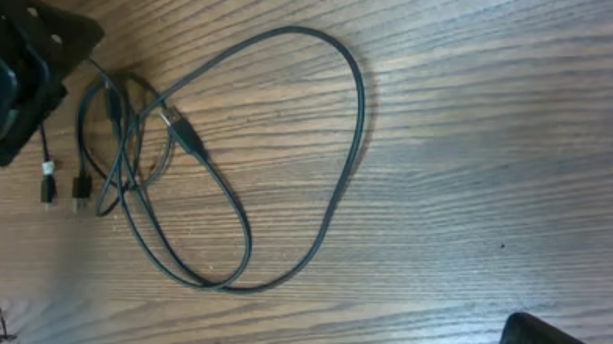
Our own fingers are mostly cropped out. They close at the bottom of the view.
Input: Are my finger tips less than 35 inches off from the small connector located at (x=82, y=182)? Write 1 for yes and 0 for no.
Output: 1
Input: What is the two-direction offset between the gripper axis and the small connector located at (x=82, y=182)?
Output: 6.0 inches to the left; 5.4 inches down
